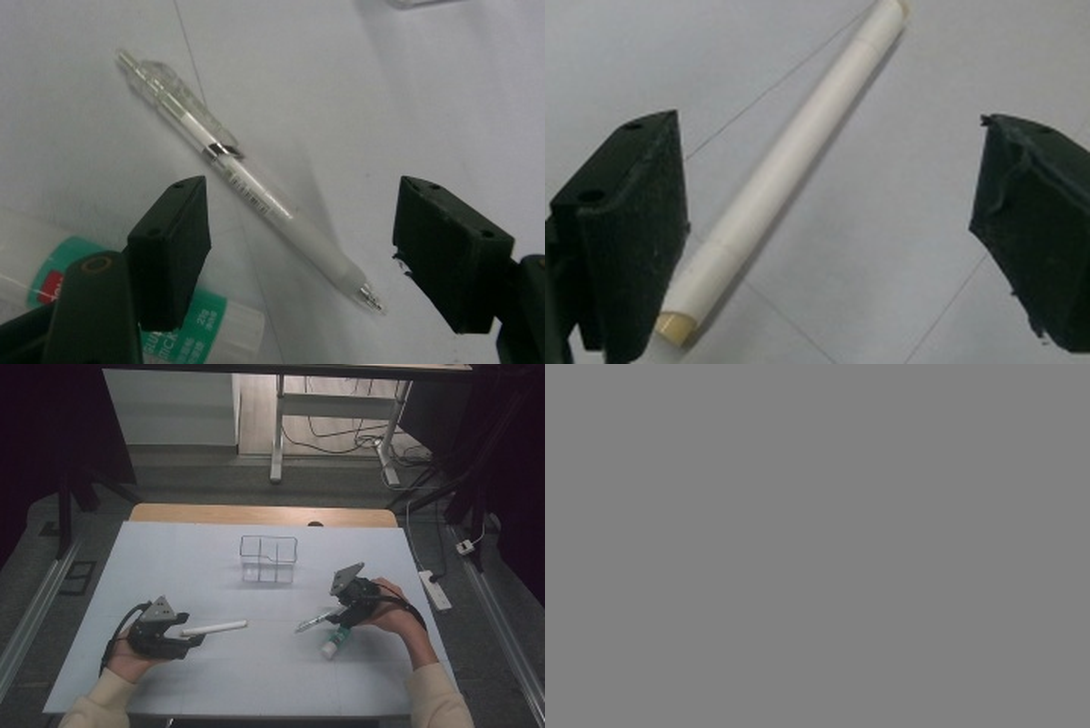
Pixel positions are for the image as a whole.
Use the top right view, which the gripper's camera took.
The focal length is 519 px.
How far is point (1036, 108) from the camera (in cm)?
18.9
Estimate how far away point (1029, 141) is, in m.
0.093
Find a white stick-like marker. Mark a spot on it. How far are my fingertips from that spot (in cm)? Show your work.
Where the fingertips would meet: pixel (819, 177), depth ≈ 10.8 cm
White stick-like marker: pixel (793, 153), depth ≈ 16.5 cm
Ahead = object depth - fingertip depth = 16.5 - 10.8 = 5.7 cm
Right of the fingertips ≈ -0.6 cm
Down from the fingertips ≈ -1.0 cm
Total distance = √(ahead² + right² + down²) = √(5.7² + (-0.6)² + (-1.0)²) = 5.8 cm
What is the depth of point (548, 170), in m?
0.164
